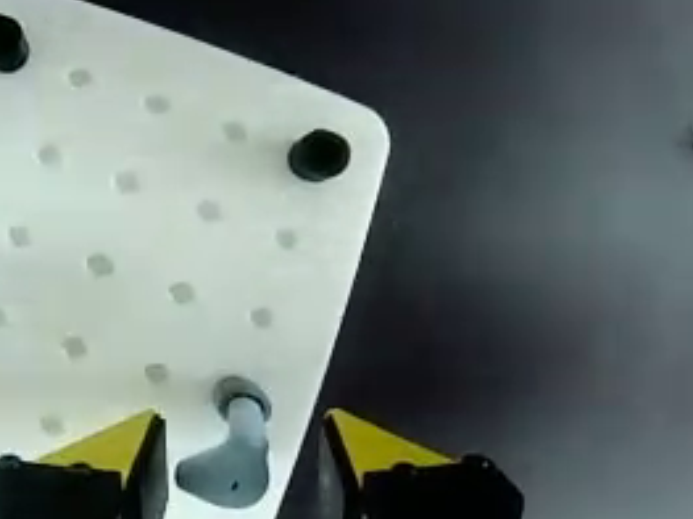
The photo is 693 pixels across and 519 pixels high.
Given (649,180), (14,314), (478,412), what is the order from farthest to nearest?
1. (649,180)
2. (478,412)
3. (14,314)

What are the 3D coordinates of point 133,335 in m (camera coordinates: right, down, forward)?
(-0.048, 0.018, 0.120)

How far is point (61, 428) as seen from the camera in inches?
4.44

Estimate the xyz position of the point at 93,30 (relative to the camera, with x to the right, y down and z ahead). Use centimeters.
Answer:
(-6.0, -5.5, 11.6)

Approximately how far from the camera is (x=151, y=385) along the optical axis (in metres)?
0.121

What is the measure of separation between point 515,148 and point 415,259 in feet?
0.171

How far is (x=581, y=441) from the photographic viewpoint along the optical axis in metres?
0.184

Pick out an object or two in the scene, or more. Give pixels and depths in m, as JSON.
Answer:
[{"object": "pale blue earbud", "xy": [233, 454], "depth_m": 0.101}]

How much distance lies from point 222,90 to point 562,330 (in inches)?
5.21

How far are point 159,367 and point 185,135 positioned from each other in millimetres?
55

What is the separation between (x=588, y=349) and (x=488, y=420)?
49mm

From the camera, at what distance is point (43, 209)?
11.2 centimetres

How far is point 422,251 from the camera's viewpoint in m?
0.158

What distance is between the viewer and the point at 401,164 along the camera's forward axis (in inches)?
6.12

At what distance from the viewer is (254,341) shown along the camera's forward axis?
0.131 meters

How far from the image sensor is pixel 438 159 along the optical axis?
160 mm

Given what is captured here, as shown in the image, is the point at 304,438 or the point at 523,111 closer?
the point at 304,438

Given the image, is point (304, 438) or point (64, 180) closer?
point (64, 180)
